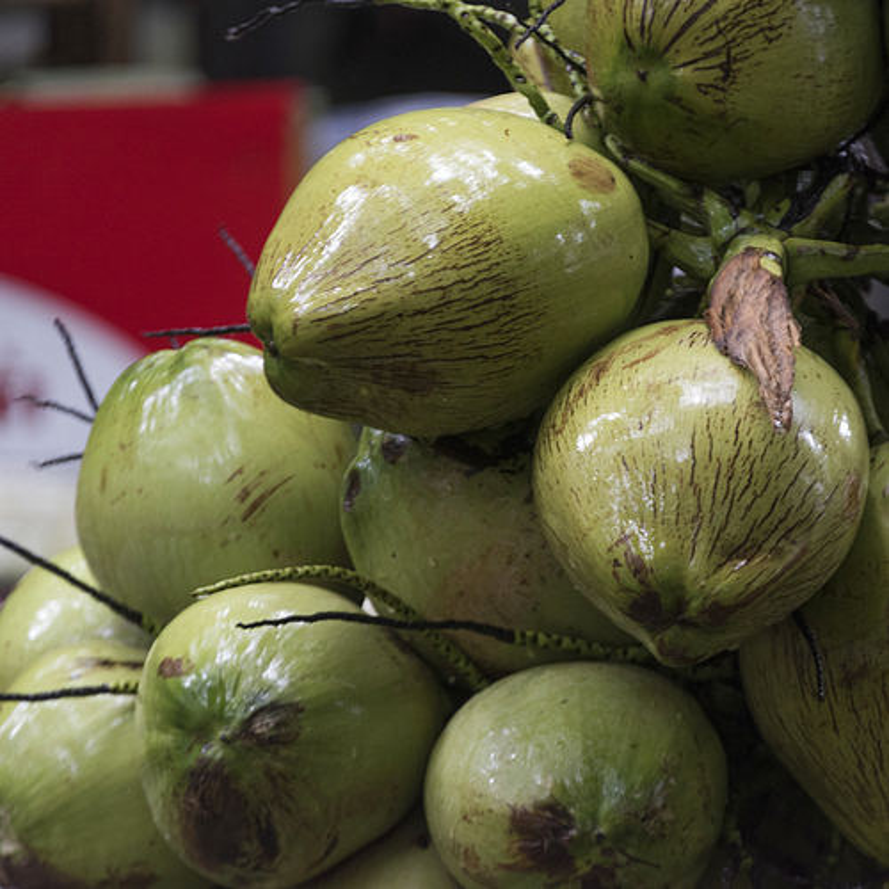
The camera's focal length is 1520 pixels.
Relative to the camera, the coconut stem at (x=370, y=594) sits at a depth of 0.94 metres.
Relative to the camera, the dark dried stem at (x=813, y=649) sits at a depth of 0.80 metres.
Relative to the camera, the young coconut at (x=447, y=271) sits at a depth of 0.79 metres.
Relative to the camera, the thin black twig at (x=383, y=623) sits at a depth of 0.91 metres.
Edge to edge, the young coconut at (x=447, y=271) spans 0.17 metres.
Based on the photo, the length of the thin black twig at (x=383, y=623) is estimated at 0.16 metres.
